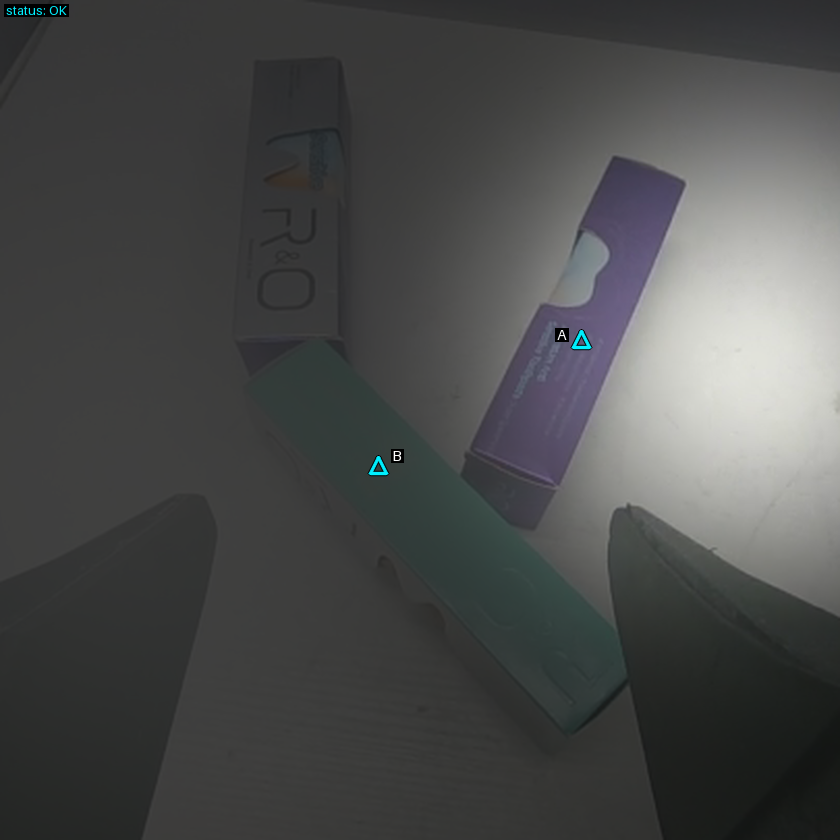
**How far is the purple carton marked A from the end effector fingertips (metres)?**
roughly 0.219 m

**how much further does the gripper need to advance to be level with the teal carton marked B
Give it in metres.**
roughly 0.108 m

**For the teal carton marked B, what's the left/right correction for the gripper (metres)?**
0.019 m to the left

